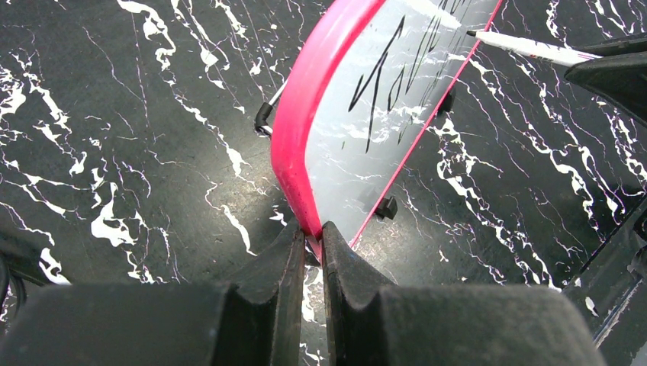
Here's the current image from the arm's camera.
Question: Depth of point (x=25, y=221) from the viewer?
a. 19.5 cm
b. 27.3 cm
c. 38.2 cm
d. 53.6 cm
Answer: b

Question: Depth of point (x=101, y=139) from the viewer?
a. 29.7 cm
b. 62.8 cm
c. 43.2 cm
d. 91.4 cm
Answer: a

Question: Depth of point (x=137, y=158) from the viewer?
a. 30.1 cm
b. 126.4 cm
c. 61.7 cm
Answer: a

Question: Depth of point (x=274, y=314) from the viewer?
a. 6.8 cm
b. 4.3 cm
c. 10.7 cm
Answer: b

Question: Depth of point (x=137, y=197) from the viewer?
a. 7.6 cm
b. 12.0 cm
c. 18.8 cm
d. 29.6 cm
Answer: d

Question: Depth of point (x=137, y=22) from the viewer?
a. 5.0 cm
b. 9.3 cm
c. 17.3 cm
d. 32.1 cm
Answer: d

